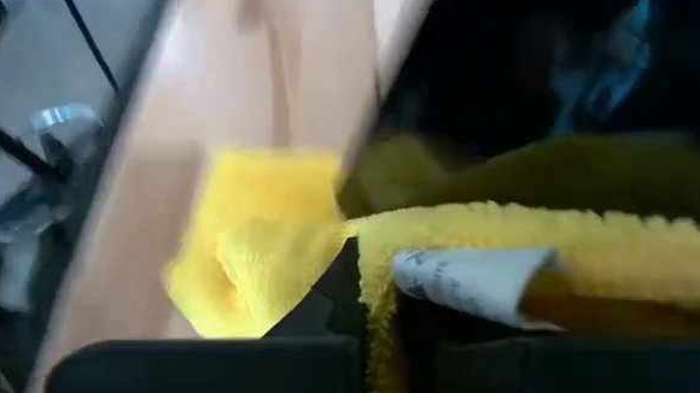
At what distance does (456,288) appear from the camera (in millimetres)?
64

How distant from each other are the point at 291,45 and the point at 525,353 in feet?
0.670

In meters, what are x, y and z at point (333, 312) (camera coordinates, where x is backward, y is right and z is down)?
(-0.064, -0.003, 0.019)

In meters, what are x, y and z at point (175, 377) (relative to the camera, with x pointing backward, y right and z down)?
(-0.034, -0.016, 0.016)

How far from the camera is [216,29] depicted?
228 mm

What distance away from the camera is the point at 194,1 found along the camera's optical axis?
247mm

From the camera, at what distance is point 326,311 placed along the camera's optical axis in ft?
0.212

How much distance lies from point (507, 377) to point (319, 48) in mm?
194

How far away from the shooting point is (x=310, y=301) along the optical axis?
68 mm

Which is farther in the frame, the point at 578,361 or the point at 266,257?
the point at 266,257

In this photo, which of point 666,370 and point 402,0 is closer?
point 666,370

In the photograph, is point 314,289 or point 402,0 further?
point 402,0

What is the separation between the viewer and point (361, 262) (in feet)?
0.282

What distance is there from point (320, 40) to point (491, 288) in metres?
0.182

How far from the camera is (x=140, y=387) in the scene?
0.114 ft

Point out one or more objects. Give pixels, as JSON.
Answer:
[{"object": "microfiber cloth", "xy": [257, 244]}]

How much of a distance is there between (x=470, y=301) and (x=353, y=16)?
7.63 inches

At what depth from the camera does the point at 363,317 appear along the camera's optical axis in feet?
0.212
